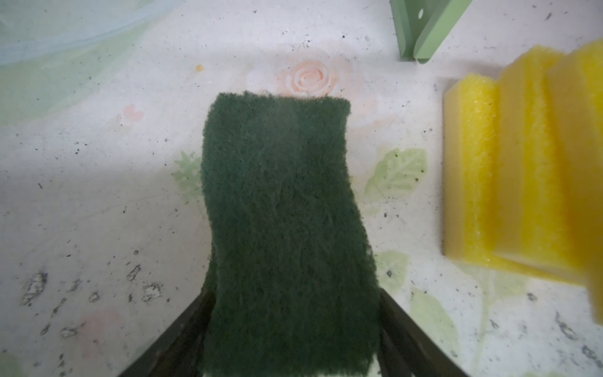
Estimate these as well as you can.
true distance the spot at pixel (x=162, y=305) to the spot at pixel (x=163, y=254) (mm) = 27
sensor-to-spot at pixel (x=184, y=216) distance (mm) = 138
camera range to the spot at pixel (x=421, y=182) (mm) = 146
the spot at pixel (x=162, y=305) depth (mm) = 125
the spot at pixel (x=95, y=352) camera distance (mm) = 118
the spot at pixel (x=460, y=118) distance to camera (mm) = 140
